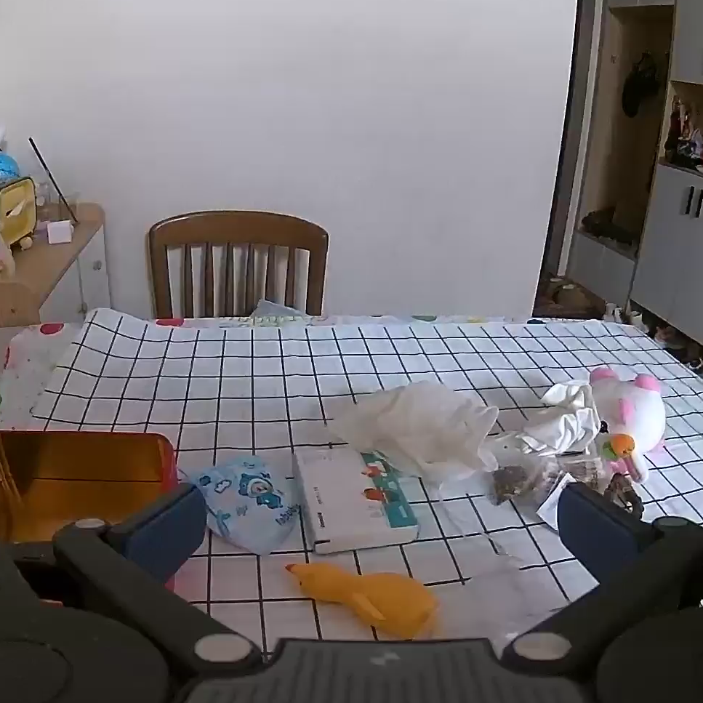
the checked tablecloth seen at (280, 368) depth = 0.67 meters
the white gauzy bag seen at (426, 430) actual length = 0.14 meters
pink-and-white plush toy pixel = (629, 416)
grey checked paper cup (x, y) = grey checked paper cup not visible
pixel of the crumpled white cloth = (568, 419)
